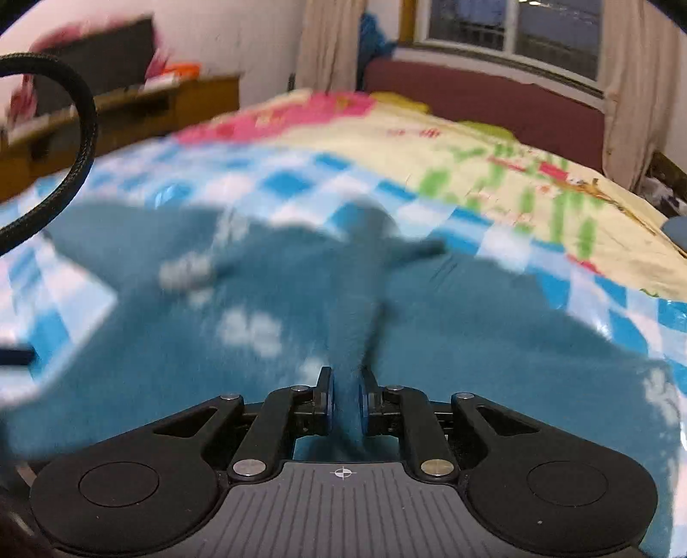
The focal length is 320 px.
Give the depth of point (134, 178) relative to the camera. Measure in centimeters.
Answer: 38.9
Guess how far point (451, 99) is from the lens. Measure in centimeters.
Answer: 155.1
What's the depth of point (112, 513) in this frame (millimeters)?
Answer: 35
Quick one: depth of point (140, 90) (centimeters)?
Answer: 88.2
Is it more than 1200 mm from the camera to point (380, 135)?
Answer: No.
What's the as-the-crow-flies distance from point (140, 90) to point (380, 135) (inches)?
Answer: 41.4
